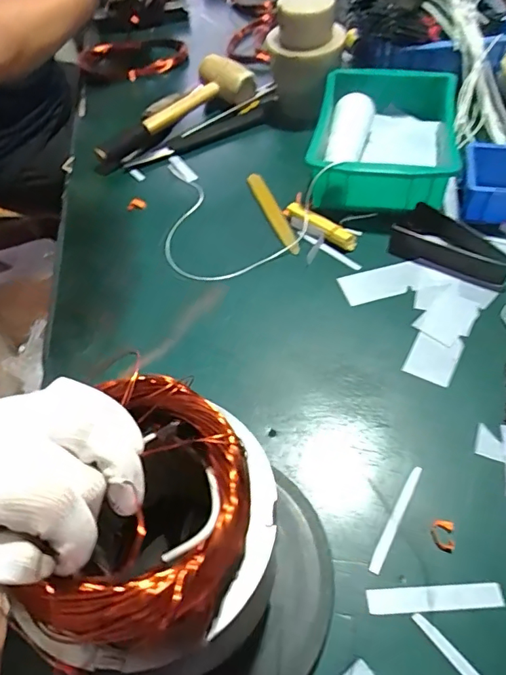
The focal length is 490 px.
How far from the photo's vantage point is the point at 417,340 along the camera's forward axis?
0.50m

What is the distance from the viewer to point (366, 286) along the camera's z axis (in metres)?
0.55

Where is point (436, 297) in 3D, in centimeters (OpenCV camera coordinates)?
(20.0, -4.3, 53.6)

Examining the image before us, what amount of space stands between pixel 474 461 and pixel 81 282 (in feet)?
1.56

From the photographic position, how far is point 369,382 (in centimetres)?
48.7

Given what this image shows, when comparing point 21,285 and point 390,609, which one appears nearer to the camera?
point 390,609

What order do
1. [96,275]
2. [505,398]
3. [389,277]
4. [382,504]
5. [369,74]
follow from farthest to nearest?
[369,74]
[96,275]
[389,277]
[505,398]
[382,504]

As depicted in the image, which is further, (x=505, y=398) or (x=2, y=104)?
(x=2, y=104)

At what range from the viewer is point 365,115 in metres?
0.66

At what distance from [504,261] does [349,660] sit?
0.40 meters

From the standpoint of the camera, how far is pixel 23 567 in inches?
7.89

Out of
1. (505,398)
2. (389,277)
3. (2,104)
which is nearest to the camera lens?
(505,398)

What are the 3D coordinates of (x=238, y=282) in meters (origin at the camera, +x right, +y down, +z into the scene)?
(-0.017, -0.064, 0.579)

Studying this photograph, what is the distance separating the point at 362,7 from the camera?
70.6 centimetres

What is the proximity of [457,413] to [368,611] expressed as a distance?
0.618 ft

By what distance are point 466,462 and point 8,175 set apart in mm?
1059

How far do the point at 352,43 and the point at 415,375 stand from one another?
63.0 cm

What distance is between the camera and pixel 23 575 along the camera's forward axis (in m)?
0.20

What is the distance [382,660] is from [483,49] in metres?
0.75

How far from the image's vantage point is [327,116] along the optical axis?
2.071 ft

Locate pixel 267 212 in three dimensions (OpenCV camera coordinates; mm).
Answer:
(18, -164, 642)

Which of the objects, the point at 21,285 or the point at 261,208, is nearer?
the point at 261,208

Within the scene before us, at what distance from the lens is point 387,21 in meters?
0.69
